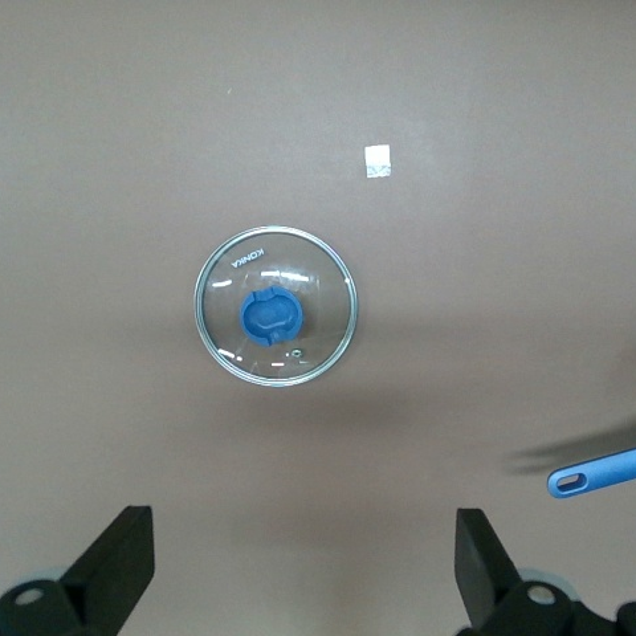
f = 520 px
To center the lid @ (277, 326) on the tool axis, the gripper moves 50 mm to the left and 30 mm up.
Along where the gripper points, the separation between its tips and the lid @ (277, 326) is 337 mm.
